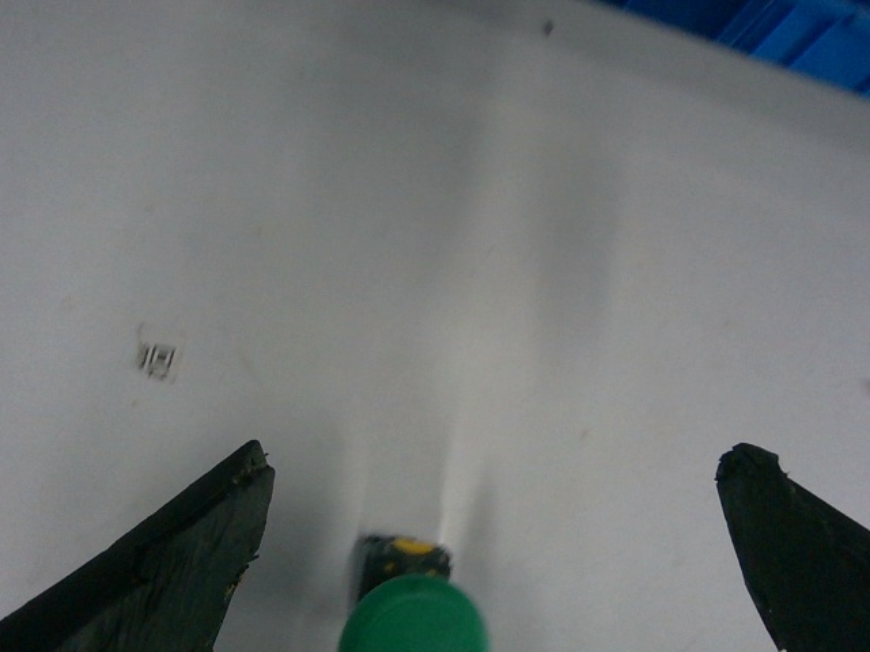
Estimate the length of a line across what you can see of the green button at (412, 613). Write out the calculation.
Actual size ≈ 2.9 cm
Opposite edges: (352, 613), (477, 613)
Size in the image = 477 - 352 = 125 px
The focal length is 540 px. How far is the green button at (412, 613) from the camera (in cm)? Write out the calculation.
Distance = focal length * actual size / size in the image = 540 * 2.9 / 125 = 12.5 cm
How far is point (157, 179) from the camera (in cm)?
21.1
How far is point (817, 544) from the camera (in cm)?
7.6
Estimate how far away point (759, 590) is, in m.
0.089
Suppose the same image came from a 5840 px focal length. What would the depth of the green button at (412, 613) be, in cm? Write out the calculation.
Distance = focal length * actual size / size in the image = 5840 * 2.9 / 125 = 135.5 cm
